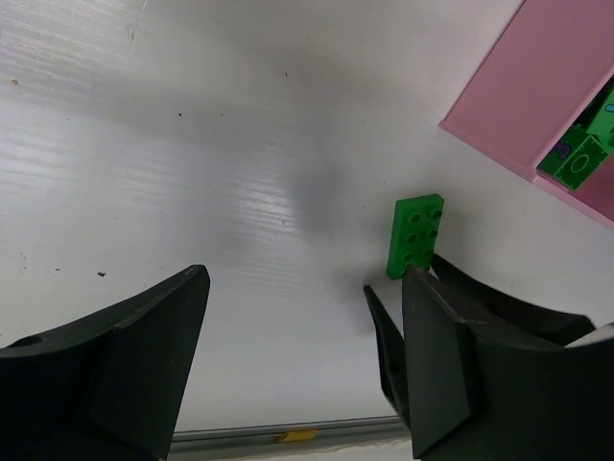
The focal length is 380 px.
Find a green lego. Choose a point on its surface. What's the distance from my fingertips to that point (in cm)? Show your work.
Where the fingertips would meet: at (291, 276), depth: about 14.9 cm
Green lego: at (418, 213), depth: about 24.4 cm
Ahead = object depth - fingertip depth = 24.4 - 14.9 = 9.5 cm
Right of the fingertips: about 7.8 cm
Down from the fingertips: about -3.0 cm
Straight-line distance = sqrt(ahead^2 + right^2 + down^2) = sqrt(9.5^2 + 7.8^2 + (-3.0)^2) = 12.7 cm
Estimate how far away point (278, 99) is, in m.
0.19
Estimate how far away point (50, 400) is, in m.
0.06
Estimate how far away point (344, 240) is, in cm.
25.3
